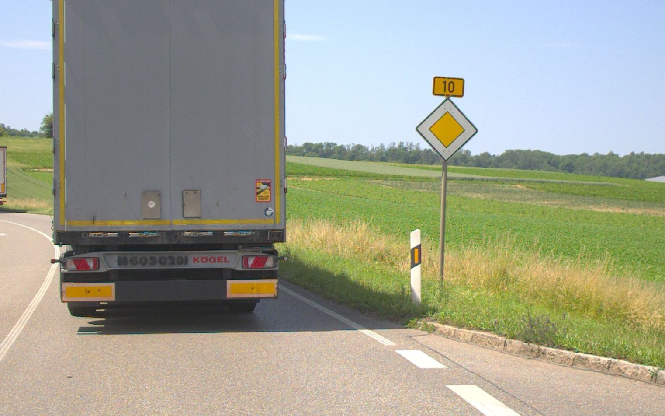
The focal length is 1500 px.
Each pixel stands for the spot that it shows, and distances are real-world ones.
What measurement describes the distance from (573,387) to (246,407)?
2.87m

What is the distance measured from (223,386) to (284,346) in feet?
11.1

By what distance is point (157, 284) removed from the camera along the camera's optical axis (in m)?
17.0

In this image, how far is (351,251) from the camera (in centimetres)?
3282

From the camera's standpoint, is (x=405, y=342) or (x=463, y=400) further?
(x=405, y=342)

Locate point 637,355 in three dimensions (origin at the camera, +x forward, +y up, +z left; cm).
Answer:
(1276, -125, -260)

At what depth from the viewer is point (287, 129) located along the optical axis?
15705 millimetres

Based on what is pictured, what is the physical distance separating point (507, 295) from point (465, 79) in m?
3.57

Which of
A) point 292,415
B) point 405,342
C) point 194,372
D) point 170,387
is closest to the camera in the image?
point 292,415

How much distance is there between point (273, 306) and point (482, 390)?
6756 mm

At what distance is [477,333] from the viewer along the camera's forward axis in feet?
50.4

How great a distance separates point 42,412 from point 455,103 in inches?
383

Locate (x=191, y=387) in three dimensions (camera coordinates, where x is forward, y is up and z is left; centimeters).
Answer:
(1211, -144, 114)

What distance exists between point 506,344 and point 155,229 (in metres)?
3.92

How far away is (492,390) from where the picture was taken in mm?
12000

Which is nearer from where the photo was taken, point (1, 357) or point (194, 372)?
point (194, 372)

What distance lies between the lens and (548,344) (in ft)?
46.0

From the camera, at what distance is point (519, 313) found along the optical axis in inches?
685

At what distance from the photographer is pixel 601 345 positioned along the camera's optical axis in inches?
548

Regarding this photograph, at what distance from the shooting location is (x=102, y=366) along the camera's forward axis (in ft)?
44.4

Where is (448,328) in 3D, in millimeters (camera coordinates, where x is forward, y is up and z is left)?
(16146, -1288, -1249)

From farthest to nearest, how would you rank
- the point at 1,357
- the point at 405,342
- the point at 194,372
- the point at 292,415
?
the point at 405,342 > the point at 1,357 > the point at 194,372 > the point at 292,415

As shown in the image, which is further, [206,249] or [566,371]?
[206,249]
